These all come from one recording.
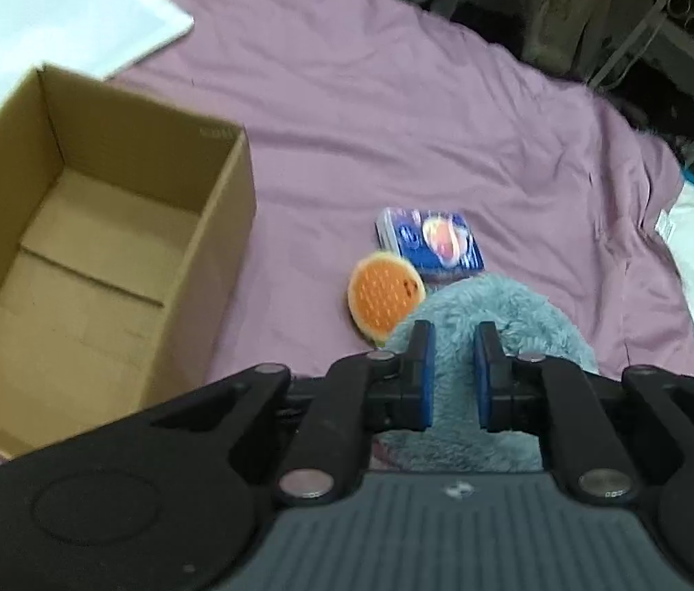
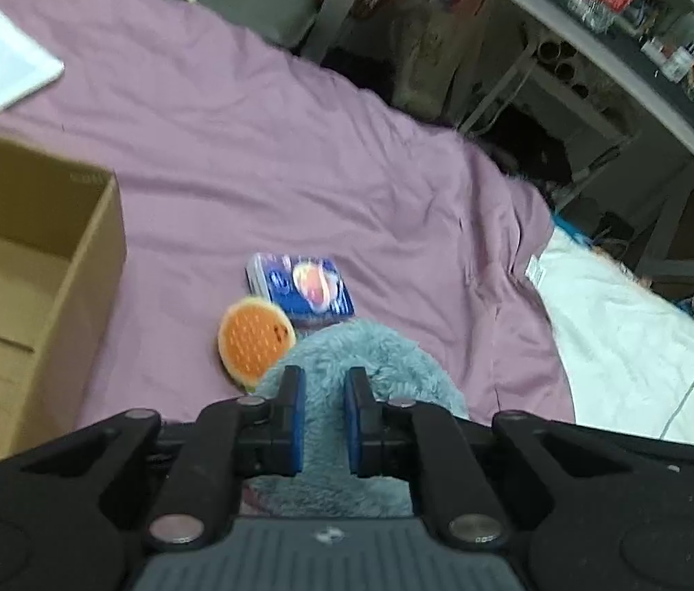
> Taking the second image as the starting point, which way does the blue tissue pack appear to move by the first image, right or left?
right
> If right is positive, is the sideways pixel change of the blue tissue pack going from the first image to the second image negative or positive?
negative
